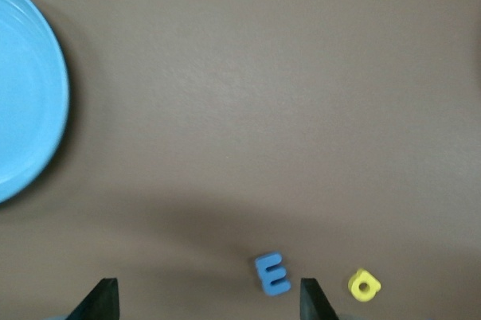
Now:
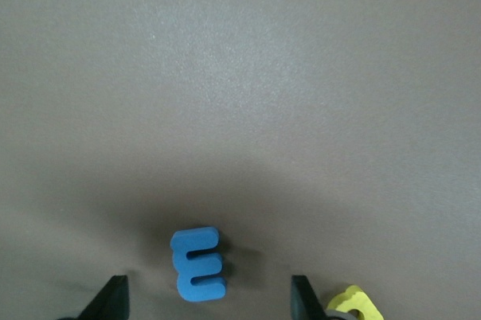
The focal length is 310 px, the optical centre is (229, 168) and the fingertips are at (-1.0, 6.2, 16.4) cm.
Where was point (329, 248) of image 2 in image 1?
[342, 250]
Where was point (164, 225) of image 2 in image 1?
[251, 253]
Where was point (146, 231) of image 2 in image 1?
[241, 260]
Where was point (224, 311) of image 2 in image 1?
[291, 298]
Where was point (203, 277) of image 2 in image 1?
[276, 280]
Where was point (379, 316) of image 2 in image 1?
[378, 283]
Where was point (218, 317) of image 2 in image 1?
[288, 302]
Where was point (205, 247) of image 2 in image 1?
[275, 264]
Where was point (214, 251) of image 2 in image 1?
[280, 265]
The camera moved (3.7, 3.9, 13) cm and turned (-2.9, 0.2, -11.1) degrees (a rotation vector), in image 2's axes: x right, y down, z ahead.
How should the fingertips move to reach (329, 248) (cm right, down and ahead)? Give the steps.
Match in image 1: (342, 250)
Lens distortion: small
Without the rotation = (342, 250) rotated by (2.9, -0.2, 11.1) degrees = (323, 253)
Disparity in x = 323 - 329 = -6 px, too small to triangulate
Depth ≈ 16.2 cm
Right of the camera = (x - centre x) * depth / focal length = (329 - 229) * 16.2 / 310 = 5.2 cm
Down from the camera = (y - centre y) * depth / focal length = (248 - 168) * 16.2 / 310 = 4.2 cm
From the fingertips = (right, down, depth) - fingertips = (5.2, 4.2, 16.2) - (-1.0, 6.2, 16.4) = (6.2, -2.0, -0.2) cm
If I closed now, would that point be between the fingertips? no
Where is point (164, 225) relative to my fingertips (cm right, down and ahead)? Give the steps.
Match in image 1: (251, 253)
Lens distortion: small
Without the rotation = (251, 253) rotated by (2.9, -0.2, 11.1) degrees = (235, 239)
Disparity in x = 235 - 164 = 71 px
Pixels from centre = 235 - 229 = 6 px
Depth = (focal length * move right - pixels from centre * move ahead) / disparity = (310 * 3.7 - 6 * 13) / 71 = (1147 - 78) / 71 = 1069 / 71 = 15.1 cm
Right of the camera = (x - centre x) * depth / focal length = (164 - 229) * 15.1 / 310 = -3.2 cm
Down from the camera = (y - centre y) * depth / focal length = (225 - 168) * 15.1 / 310 = 2.8 cm
From the fingertips = (right, down, depth) - fingertips = (-3.2, 2.8, 15.1) - (-1.0, 6.2, 16.4) = (-2.2, -3.4, -1.3) cm
If I closed now, would that point be between the fingertips? no
